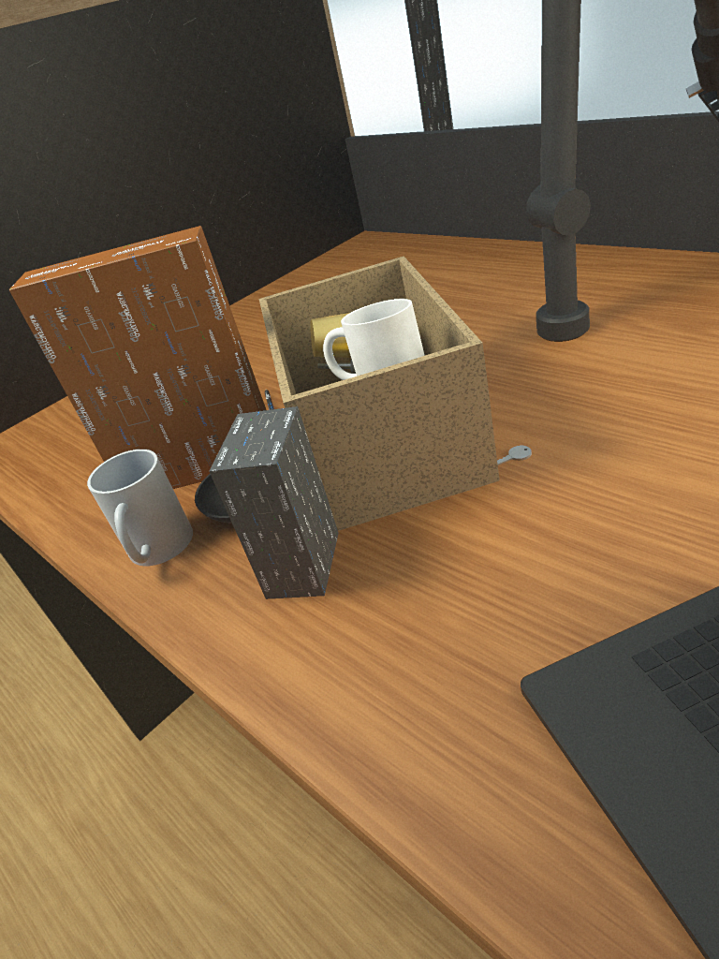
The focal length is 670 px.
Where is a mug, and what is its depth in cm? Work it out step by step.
Position in the image: (141, 507)
Endpoints: (114, 456), (166, 560)
Apparent size = √((166 - 114)² + (560 - 456)²) = 116 px
Real size ≈ 13.2 cm
Distance from the camera = focal length · real size / apparent size = 670 · 13.2 / 116 = 76.2 cm
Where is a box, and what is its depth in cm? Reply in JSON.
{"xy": [277, 502], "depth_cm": 59.3}
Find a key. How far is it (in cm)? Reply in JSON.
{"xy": [516, 454], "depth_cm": 77.0}
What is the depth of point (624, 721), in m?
0.48
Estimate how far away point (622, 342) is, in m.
0.92
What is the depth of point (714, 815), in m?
0.42
